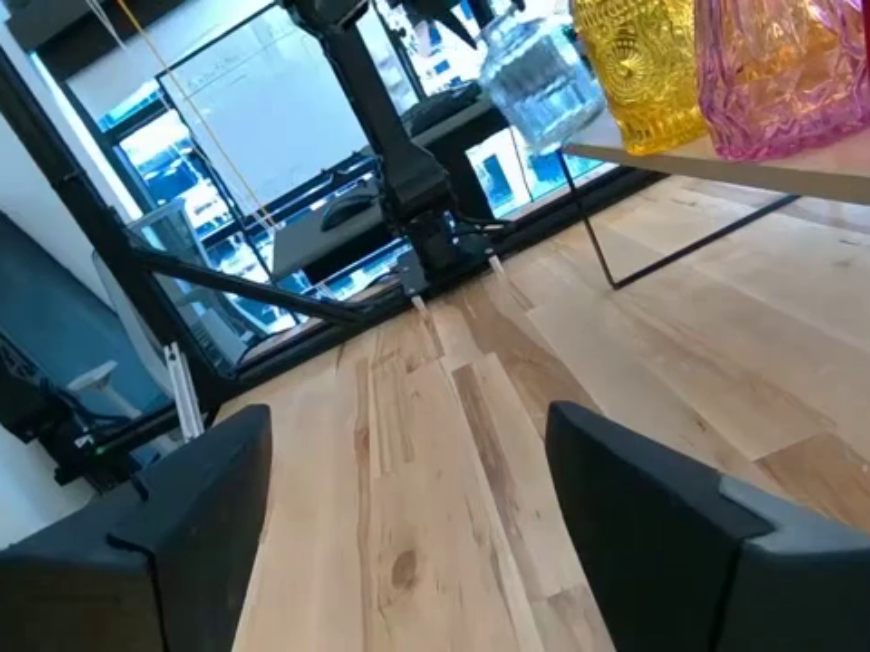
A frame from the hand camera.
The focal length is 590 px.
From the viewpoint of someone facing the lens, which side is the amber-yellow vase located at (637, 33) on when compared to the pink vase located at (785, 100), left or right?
right
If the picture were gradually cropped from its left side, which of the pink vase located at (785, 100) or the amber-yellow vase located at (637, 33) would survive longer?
the pink vase
